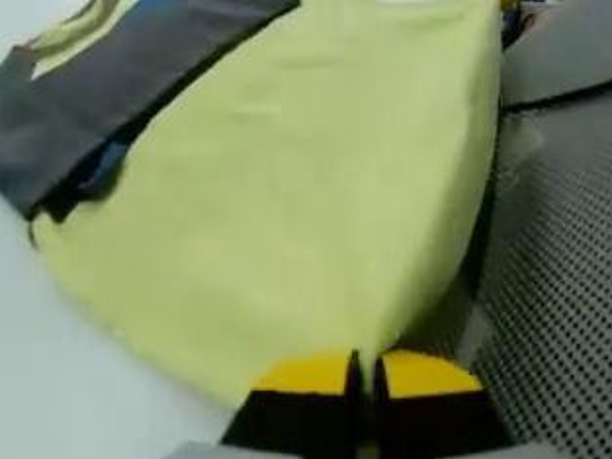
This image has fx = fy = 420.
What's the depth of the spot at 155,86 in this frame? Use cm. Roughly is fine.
27
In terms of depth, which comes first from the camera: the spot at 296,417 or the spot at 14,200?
spot at 296,417
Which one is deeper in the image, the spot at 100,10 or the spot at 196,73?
spot at 100,10
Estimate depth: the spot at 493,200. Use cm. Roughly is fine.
20
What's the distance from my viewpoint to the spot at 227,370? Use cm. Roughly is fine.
17
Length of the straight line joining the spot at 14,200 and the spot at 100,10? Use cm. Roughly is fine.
23
